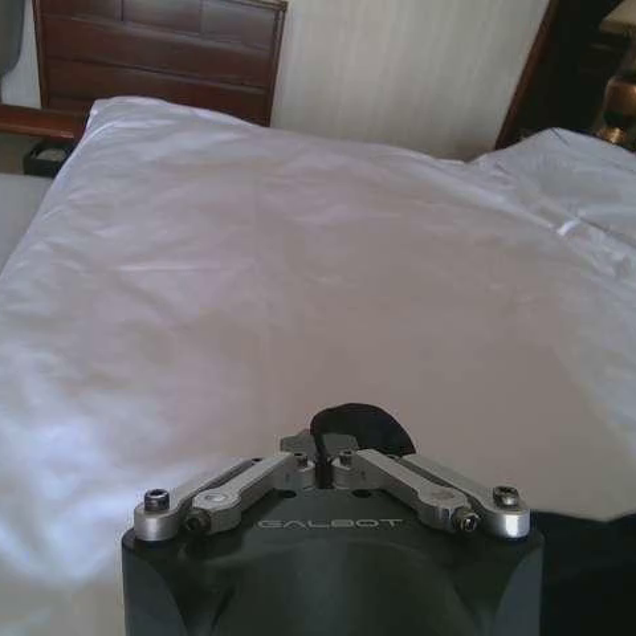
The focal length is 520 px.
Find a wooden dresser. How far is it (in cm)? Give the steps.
Location: (206, 53)
Edge pixels: (39, 62), (277, 62)
Apparent span = 277 - 39 = 238 px
Real span ≈ 111.1 cm
Distance = focal length * real span / apparent span = 520 * 111.1 / 238 = 242.7 cm
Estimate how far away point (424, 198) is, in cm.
102.5
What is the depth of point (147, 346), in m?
0.50
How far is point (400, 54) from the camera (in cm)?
298.5
